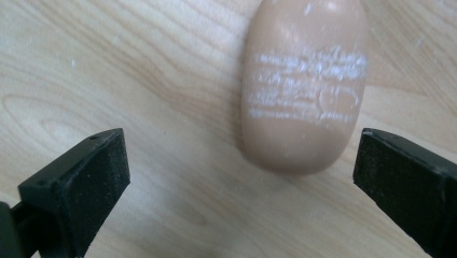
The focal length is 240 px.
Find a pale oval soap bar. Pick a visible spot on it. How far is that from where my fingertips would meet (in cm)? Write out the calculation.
Where the fingertips would meet: at (246, 142), depth: about 11.2 cm
Pale oval soap bar: at (306, 61), depth: about 9.7 cm
Forward = object depth - fingertip depth = 9.7 - 11.2 = -1.5 cm
Right of the fingertips: about 2.4 cm
Down from the fingertips: about -3.4 cm
Distance = sqrt(forward^2 + right^2 + down^2) = sqrt((-1.5)^2 + 2.4^2 + (-3.4)^2) = 4.4 cm
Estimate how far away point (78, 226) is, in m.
0.060
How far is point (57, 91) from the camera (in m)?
0.119
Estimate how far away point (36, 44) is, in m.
0.115
